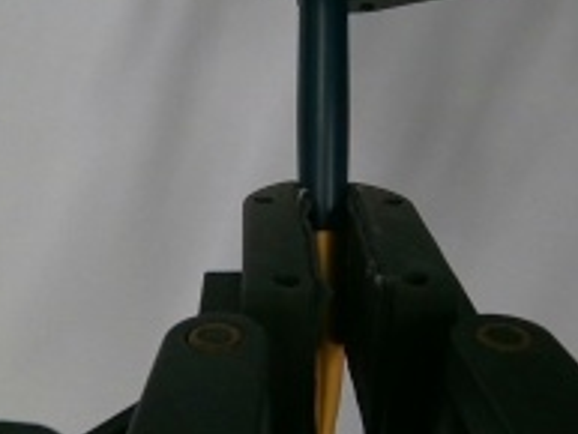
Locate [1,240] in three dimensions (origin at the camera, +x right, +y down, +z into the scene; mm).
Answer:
(-76, 6, 170)

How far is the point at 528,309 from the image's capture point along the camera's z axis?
189 millimetres

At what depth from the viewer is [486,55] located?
0.179 m

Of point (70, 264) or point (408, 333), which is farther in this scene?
point (70, 264)

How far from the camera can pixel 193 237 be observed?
175mm

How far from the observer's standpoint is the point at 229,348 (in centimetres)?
7.0

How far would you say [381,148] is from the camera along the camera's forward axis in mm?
179

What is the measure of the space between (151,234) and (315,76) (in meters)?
0.094

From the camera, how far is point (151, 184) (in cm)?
17.3

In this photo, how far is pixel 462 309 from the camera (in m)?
0.080

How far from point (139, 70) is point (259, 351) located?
0.386ft

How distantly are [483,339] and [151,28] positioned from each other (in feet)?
0.418

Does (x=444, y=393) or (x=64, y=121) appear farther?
(x=64, y=121)

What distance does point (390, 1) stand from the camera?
11.0cm

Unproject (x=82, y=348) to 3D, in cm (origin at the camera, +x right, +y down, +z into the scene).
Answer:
(-5.6, 3.6, 17.5)

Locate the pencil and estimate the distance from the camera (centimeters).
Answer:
(321, 94), 9.4 centimeters
